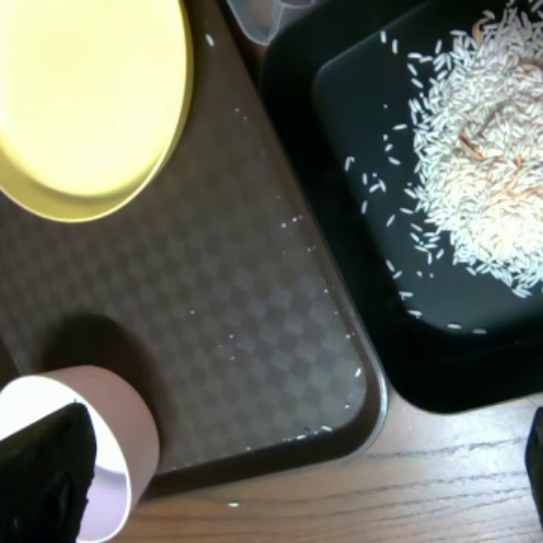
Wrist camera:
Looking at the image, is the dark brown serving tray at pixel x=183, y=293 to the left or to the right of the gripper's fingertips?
left

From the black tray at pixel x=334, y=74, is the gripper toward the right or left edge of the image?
left

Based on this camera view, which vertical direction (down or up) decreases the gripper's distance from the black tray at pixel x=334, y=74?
up

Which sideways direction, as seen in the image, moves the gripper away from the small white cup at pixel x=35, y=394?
right

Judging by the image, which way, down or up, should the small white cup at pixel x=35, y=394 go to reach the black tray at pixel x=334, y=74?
up

